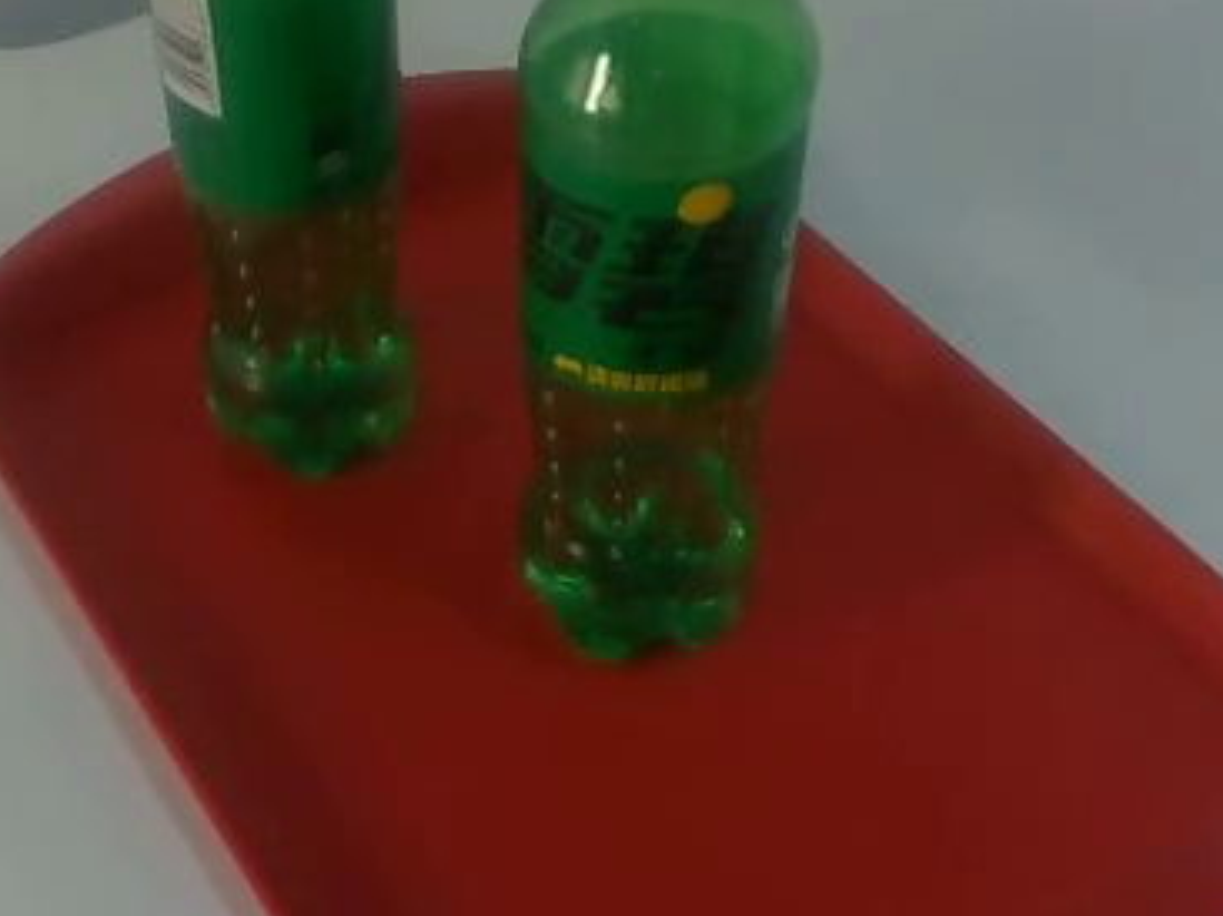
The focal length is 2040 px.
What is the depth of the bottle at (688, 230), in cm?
43.6
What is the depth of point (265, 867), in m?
0.488
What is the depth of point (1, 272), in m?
0.630
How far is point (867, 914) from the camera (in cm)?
47.9
